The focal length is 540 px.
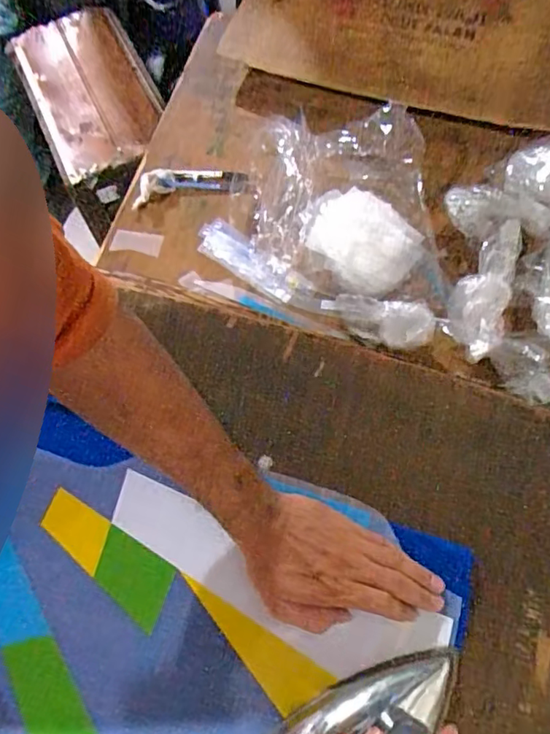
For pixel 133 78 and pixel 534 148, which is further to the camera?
pixel 133 78

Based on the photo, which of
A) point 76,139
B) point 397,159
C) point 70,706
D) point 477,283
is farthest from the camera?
point 76,139

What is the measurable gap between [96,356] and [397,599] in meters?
0.31

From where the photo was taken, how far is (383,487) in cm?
51.2

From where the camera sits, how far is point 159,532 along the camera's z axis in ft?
1.64

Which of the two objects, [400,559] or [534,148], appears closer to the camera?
[400,559]

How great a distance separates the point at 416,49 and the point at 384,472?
0.56m

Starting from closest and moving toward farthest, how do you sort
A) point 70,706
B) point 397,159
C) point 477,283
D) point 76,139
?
1. point 70,706
2. point 477,283
3. point 397,159
4. point 76,139

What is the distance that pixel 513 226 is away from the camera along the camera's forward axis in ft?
1.92

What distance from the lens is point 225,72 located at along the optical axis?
0.75 meters

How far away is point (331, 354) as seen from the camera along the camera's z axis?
57.0cm

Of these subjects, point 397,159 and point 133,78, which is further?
point 133,78

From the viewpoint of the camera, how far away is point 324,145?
0.61 metres

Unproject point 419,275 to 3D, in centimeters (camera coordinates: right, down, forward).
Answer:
(16.5, -10.5, 62.2)

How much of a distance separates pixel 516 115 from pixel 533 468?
46.9cm

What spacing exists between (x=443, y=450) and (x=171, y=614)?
0.29 meters

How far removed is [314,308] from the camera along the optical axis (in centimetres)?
63.0

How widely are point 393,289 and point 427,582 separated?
318 mm

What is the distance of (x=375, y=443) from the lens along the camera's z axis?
20.82 inches

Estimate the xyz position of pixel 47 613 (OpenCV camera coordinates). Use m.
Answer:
(-0.201, 0.217, 0.478)

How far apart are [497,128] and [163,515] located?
0.61 m

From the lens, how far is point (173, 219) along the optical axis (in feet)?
2.25

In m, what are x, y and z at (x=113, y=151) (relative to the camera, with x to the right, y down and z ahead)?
(-0.308, -0.411, 1.035)
